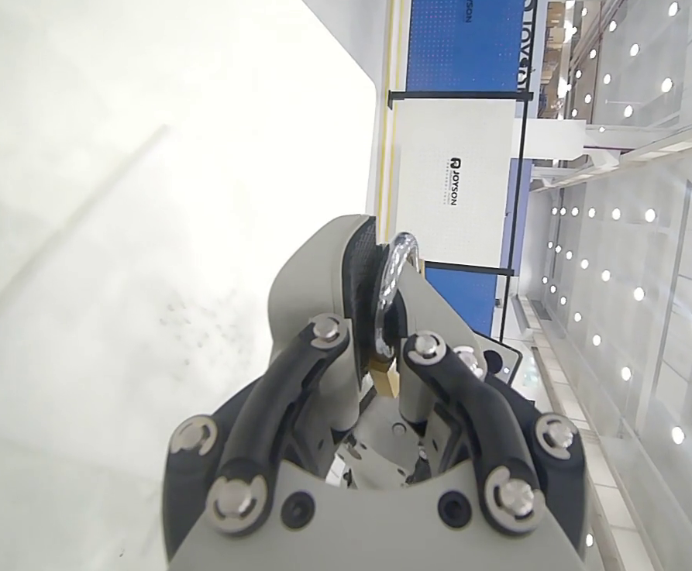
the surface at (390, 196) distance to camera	3.13 m.
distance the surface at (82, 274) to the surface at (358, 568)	0.23 m.
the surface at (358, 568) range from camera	0.06 m.
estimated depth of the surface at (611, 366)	6.21 m.
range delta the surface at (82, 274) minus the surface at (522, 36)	-2.20 m.
